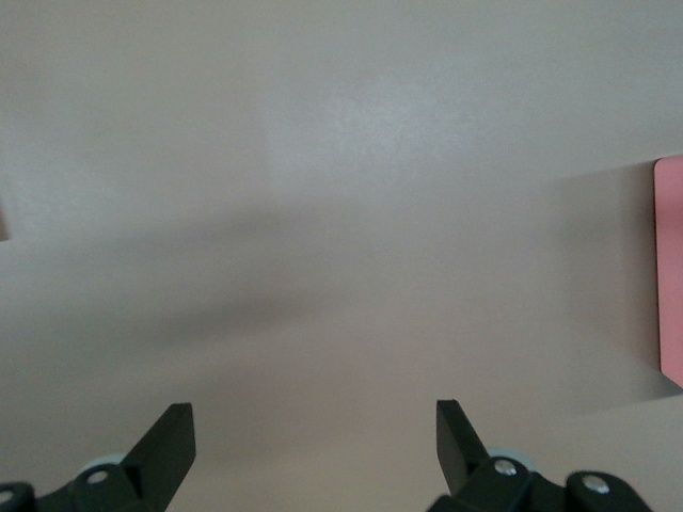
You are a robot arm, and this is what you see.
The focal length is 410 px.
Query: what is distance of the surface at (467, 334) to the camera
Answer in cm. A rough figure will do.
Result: 54
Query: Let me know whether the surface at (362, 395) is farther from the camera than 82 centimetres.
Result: no
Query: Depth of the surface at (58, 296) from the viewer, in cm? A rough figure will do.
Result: 50
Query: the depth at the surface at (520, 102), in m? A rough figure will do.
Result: 0.49
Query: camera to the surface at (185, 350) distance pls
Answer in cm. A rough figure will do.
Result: 52
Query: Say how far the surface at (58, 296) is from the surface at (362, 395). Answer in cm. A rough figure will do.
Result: 40
